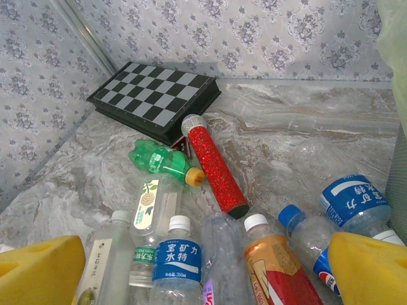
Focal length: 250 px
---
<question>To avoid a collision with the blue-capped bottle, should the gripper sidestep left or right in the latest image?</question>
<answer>left</answer>
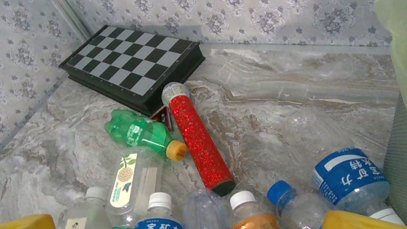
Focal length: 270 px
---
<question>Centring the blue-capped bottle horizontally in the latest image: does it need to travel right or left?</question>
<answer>left</answer>
